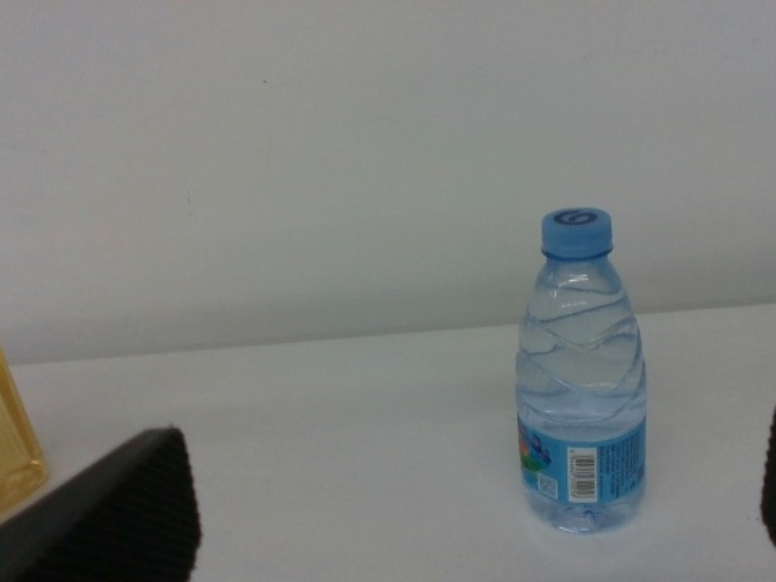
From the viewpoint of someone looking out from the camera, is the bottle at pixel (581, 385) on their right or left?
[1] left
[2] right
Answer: 2
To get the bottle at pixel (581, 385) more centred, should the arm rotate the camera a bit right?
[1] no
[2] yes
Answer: 2
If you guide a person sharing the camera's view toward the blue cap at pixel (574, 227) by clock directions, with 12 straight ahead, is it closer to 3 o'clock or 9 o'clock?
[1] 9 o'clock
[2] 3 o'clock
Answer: 2
